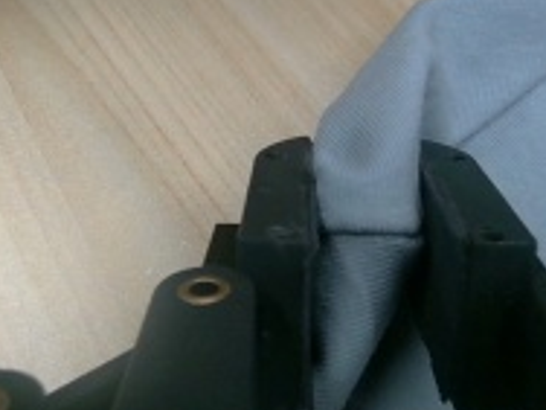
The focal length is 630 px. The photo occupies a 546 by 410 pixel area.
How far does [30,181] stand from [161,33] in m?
0.04

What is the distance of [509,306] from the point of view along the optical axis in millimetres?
74

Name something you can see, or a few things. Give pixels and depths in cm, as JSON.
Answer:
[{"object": "cloth", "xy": [367, 187], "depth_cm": 9.0}]

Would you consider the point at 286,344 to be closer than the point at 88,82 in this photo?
Yes

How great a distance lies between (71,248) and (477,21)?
0.277 ft

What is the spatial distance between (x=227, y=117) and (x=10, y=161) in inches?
1.65

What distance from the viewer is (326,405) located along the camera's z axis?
8.5cm

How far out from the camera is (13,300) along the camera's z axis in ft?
0.37

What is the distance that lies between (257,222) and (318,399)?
0.084ft

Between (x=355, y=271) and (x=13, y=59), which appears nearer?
(x=355, y=271)

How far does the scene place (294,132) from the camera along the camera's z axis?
12.8 centimetres

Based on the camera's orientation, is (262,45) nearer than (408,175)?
No

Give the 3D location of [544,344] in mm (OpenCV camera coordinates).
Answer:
(28, 14, 65)

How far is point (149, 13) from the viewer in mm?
134

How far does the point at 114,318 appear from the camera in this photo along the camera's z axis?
0.11 metres

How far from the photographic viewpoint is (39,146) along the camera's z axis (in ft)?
0.40

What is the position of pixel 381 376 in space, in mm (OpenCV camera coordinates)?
(16, 24, 91)

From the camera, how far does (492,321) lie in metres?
0.07
